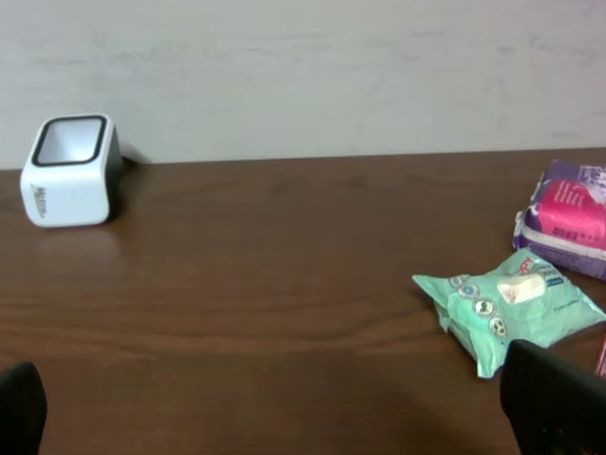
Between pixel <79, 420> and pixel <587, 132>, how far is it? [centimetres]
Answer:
66.5 cm
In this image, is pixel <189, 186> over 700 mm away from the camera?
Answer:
no
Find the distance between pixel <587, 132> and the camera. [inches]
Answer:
24.6 in
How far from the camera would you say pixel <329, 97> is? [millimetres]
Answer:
572 mm
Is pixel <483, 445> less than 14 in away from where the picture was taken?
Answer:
yes
